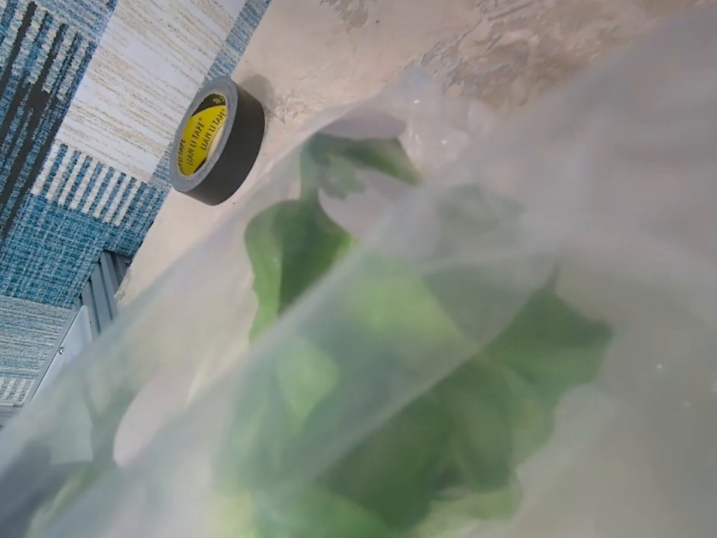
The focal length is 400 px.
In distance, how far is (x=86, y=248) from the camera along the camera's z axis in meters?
0.511

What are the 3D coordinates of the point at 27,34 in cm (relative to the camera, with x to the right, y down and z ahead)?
(-32.7, -21.5, 37.5)

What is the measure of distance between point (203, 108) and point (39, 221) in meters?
0.270

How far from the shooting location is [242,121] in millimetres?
339

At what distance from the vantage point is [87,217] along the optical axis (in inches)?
19.35

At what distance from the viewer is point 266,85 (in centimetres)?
37.4

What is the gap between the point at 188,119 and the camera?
38.8cm

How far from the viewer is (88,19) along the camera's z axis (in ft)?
1.300

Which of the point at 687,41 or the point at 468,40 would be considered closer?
the point at 687,41

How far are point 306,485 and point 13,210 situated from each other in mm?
506

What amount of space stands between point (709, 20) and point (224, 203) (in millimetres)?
325

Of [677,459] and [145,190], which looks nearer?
[677,459]

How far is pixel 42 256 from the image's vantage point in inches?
19.04

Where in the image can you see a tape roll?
(219, 143)

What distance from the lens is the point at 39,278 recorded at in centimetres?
49.4

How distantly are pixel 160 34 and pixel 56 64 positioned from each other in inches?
4.38

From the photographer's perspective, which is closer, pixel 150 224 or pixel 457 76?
pixel 457 76

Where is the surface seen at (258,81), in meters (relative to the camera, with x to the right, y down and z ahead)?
(-0.098, -0.166, 0.386)
